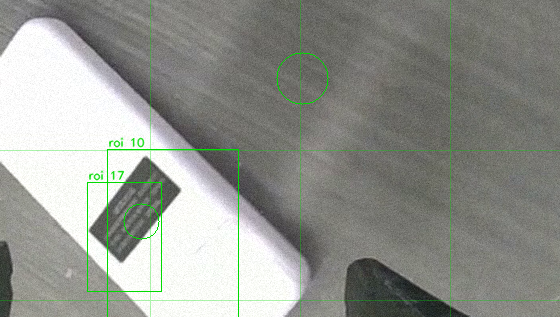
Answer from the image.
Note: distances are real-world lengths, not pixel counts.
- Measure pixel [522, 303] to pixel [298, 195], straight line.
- Roughly 77 millimeters
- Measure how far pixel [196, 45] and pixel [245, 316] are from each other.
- Roughly 93 millimeters
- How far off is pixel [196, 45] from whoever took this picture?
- Roughly 232 millimeters
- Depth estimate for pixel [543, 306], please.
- Roughly 221 millimeters
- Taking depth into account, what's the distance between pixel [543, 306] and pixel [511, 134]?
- Roughly 55 millimeters
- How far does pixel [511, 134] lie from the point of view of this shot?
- Roughly 215 millimeters
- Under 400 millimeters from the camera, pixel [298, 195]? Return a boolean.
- True
